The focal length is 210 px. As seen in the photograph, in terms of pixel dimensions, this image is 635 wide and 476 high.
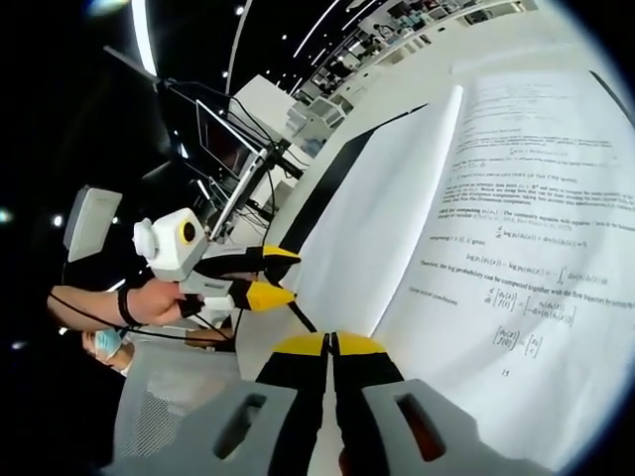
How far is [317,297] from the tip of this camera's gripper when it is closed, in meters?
0.057

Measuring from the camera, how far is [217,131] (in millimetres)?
465

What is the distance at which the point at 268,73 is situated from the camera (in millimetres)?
3849

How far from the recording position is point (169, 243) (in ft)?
0.575

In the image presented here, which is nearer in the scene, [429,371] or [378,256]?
[429,371]

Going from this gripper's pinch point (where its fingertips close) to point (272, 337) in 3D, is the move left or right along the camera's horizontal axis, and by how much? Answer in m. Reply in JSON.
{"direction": "left", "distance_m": 0.064}

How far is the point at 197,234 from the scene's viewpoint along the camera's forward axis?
8.55 inches

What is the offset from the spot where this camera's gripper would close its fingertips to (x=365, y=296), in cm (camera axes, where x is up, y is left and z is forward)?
(2.6, -2.3, 1.1)

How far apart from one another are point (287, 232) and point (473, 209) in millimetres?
323

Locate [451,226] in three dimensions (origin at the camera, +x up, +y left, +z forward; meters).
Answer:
(0.009, -0.072, 0.104)

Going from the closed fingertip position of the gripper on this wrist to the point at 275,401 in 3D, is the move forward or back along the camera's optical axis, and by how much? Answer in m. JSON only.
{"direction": "back", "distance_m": 0.075}

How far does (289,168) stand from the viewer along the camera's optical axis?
0.674 m

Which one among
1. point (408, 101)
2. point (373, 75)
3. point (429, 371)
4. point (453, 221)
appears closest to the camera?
point (429, 371)

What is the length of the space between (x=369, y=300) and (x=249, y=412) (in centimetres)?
10.0

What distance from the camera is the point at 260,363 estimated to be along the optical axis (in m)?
0.201

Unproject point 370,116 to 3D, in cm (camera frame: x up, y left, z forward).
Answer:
(28.5, -10.1, 40.5)

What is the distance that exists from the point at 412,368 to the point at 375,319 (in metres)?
0.040

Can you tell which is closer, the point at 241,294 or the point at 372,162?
the point at 241,294

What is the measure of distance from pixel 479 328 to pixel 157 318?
33.2 centimetres

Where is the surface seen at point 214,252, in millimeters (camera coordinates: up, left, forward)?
(-13, 144, 243)

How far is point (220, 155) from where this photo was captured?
62.5 centimetres

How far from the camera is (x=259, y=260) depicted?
9.81 inches

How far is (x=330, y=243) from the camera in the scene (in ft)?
0.715

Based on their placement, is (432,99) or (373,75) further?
(373,75)

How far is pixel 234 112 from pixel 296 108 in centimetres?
166.8

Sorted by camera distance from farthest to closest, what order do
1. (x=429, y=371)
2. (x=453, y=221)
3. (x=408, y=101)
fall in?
(x=408, y=101) > (x=453, y=221) > (x=429, y=371)

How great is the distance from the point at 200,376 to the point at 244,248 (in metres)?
0.204
